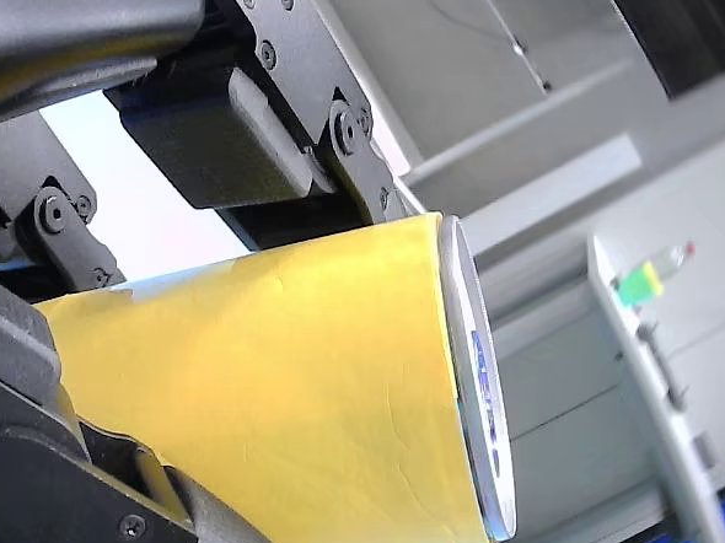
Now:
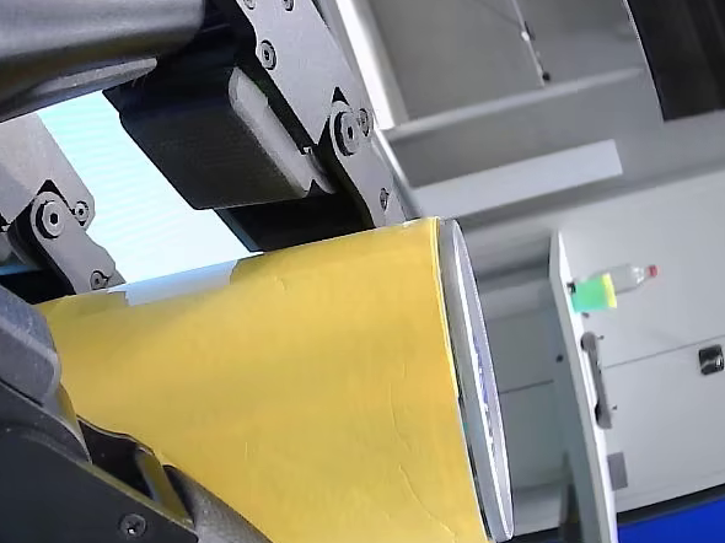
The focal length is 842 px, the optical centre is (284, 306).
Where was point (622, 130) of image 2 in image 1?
[632, 122]
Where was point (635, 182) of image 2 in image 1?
[657, 169]
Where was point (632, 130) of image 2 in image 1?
[641, 117]
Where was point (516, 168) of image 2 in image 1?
[539, 184]
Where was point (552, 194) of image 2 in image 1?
[579, 201]
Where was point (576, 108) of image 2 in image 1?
[583, 109]
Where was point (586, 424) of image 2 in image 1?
[657, 413]
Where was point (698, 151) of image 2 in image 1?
[709, 121]
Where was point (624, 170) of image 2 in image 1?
[643, 160]
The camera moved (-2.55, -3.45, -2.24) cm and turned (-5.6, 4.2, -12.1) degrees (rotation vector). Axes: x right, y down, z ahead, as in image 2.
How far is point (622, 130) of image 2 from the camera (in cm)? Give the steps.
Same point in image 1: (632, 122)
Lens distortion: too large to triangulate
Depth ≈ 247.1 cm
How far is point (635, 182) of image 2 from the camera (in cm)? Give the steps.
Same point in image 1: (657, 169)
Lens distortion: too large to triangulate
Depth ≈ 249.4 cm
